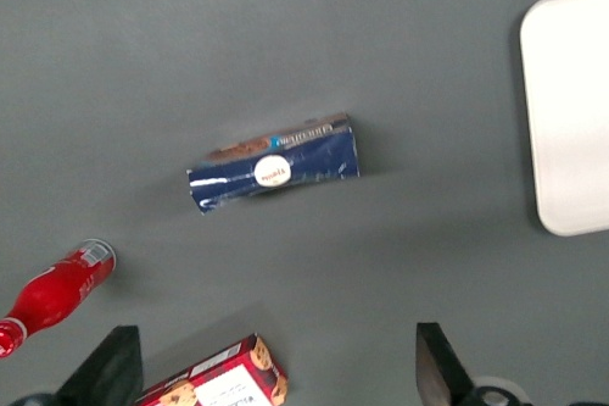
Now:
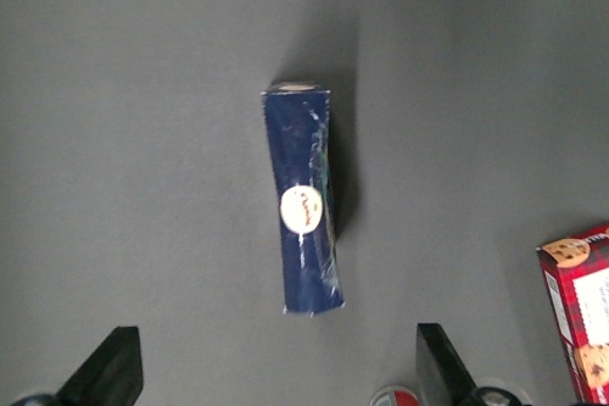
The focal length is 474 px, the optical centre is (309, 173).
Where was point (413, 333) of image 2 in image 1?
[333, 239]
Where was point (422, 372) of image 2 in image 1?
on the gripper
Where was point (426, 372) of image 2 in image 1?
on the gripper
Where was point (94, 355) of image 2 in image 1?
on the gripper
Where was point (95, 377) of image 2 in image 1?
on the gripper
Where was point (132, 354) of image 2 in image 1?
on the gripper
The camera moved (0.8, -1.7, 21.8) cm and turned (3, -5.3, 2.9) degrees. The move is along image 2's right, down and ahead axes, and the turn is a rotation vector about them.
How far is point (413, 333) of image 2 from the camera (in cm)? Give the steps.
In image 1: (333, 239)
Lens distortion: small
Corrected for the turn = (333, 239) rotated by (-3, 5.3, -2.9) degrees = (382, 263)
Disparity in y = 263 - 333 = -70 px
Pixels from centre = 263 - 173 = 90 px
Depth = (focal length * move down - pixels from centre * move ahead) / disparity = (474 * (-1.7) - 90 * 21.8) / (-70) = (-805.8 - 1962) / (-70) = -2767.8 / (-70) = 39.5 cm
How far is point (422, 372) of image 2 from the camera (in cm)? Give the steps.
In image 1: it moves with the camera, so can't triangulate
Estimated depth ~ 13.7 cm
